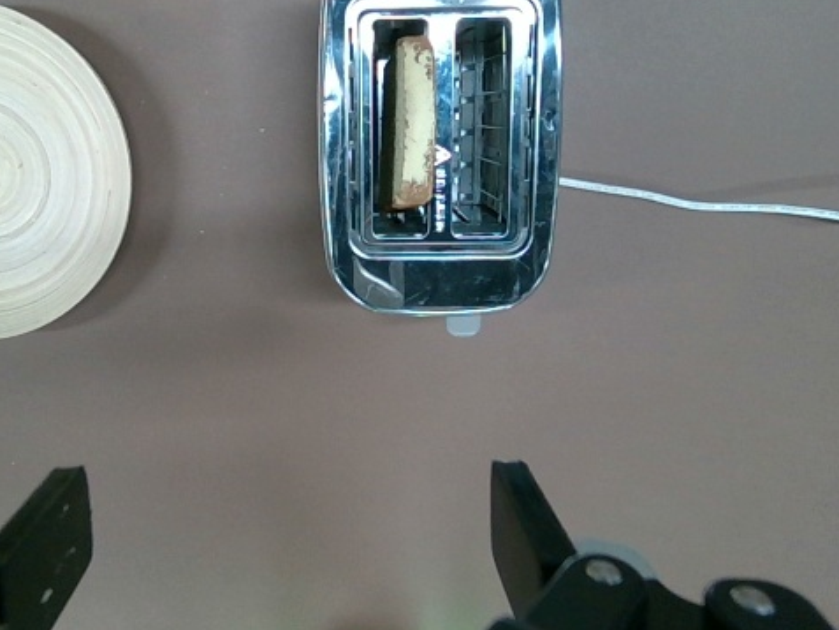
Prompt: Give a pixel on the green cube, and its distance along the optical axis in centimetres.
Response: I can't find the green cube in this picture.

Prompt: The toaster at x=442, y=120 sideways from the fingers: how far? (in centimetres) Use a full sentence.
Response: The TCP must translate sideways to align with the toaster at x=442, y=120, by 8.1 cm to the right.

